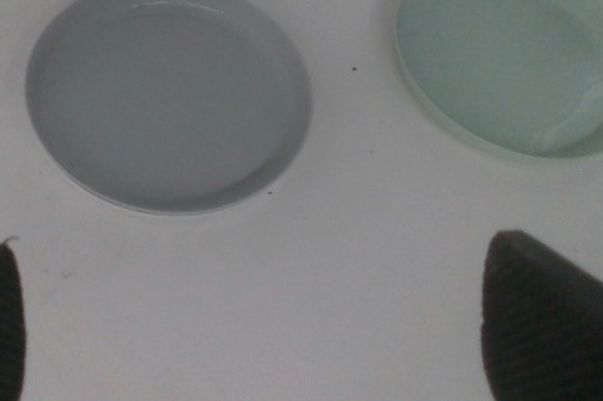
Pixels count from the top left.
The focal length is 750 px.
Question: How far to go forward till I'm level with the pale grey-blue bowl at 166,96? [mm]
Answer: approx. 372 mm

Question: how much to nudge the hand left or right for the pale grey-blue bowl at 166,96
[mm]
Answer: 44 mm left

